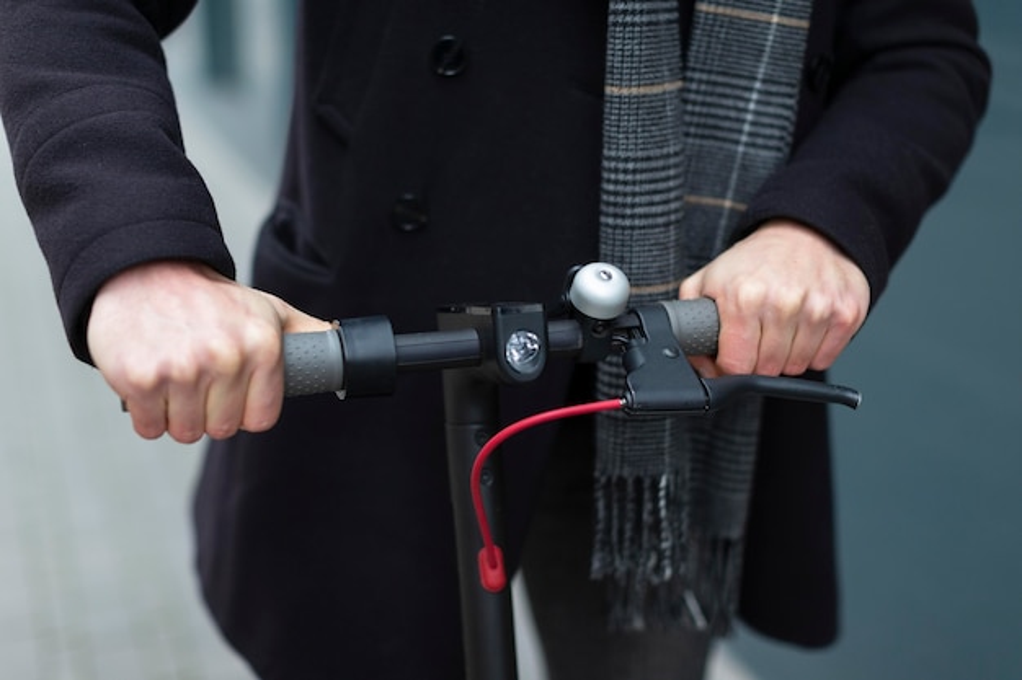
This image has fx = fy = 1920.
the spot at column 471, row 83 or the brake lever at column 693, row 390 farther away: spot at column 471, row 83
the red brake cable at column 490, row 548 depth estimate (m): 1.19
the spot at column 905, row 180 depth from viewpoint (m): 1.31
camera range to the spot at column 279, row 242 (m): 1.47
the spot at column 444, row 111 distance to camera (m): 1.32
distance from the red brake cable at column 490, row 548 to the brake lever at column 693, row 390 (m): 0.19
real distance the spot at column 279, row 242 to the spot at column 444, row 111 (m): 0.22
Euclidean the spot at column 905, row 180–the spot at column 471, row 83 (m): 0.30
